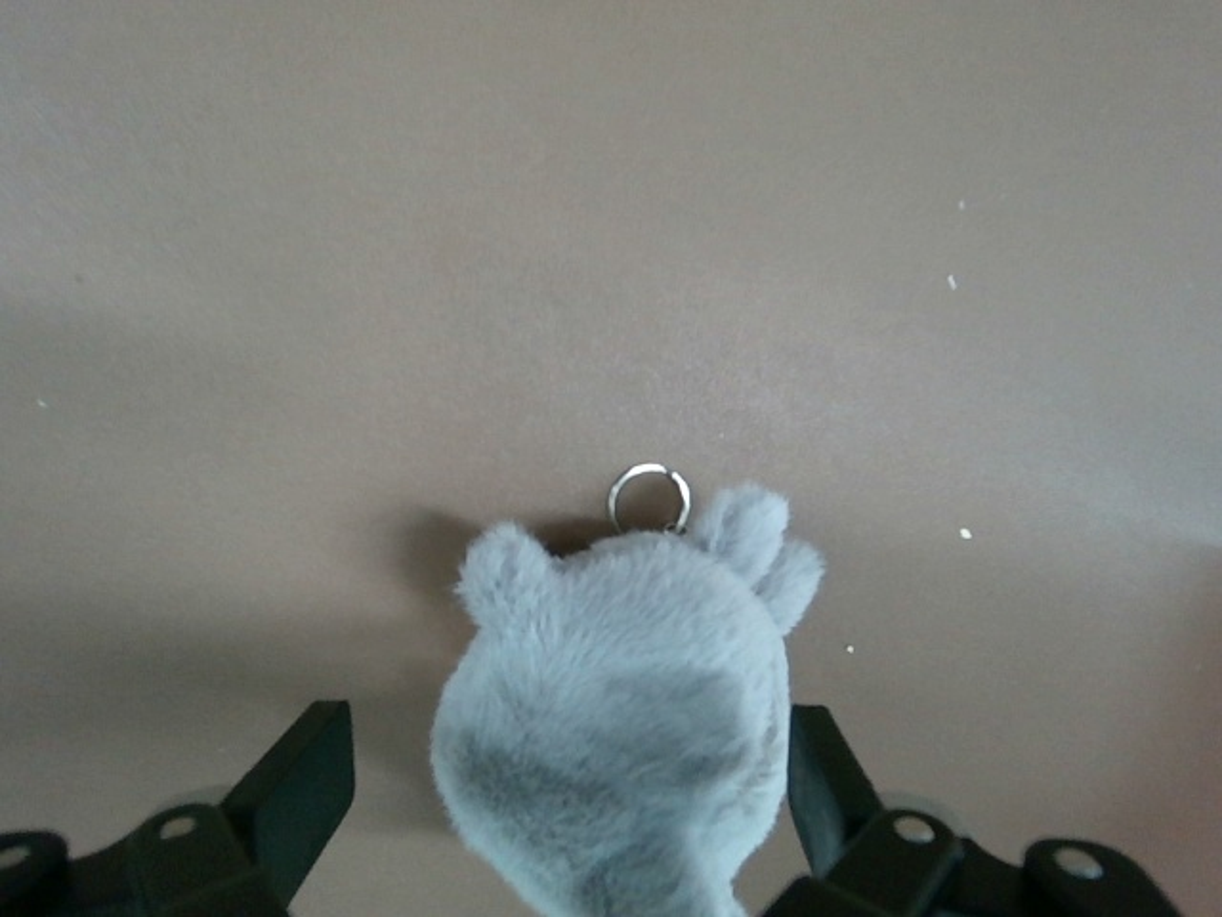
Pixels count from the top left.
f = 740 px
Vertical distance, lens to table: 19.1 cm
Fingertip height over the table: 4.1 cm
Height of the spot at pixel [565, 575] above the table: 4.1 cm
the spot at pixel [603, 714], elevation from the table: 5.4 cm
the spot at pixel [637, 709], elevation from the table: 5.6 cm
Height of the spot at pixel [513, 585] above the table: 4.1 cm
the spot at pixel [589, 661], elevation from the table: 5.1 cm
